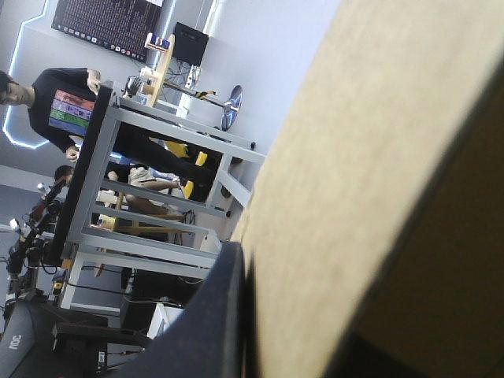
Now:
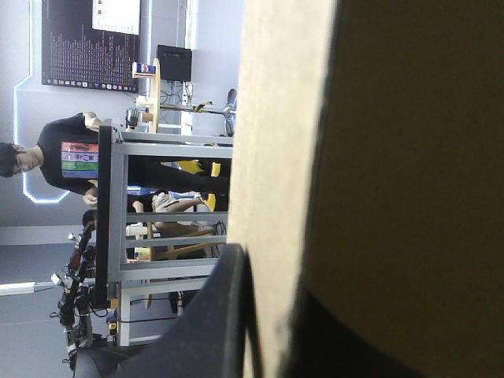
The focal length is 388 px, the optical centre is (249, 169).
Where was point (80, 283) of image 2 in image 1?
[37, 235]
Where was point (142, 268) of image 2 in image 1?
[104, 236]
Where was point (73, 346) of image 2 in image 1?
[13, 295]
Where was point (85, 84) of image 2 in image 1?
[94, 40]
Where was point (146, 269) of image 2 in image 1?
[106, 238]
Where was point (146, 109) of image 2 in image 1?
[149, 82]
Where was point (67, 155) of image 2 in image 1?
[58, 104]
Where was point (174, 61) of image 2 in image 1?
[188, 42]
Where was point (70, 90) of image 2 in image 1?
[78, 42]
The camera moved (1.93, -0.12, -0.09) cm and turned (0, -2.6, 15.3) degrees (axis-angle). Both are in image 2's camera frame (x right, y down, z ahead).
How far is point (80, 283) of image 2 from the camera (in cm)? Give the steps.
Match in image 1: (37, 235)
Lens distortion: small
Corrected for the turn = (37, 235) rotated by (0, 2.6, -15.3) degrees = (83, 284)
Shift in x = 83 − 80 = 3 px, too small to triangulate
Estimated depth ≈ 222.2 cm
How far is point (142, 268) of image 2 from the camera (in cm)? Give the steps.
Match in image 1: (104, 236)
Lens distortion: small
Corrected for the turn = (104, 236) rotated by (0, 2.6, -15.3) degrees = (146, 268)
Shift in x = 146 − 142 = 4 px, too small to triangulate
Estimated depth ≈ 207.5 cm
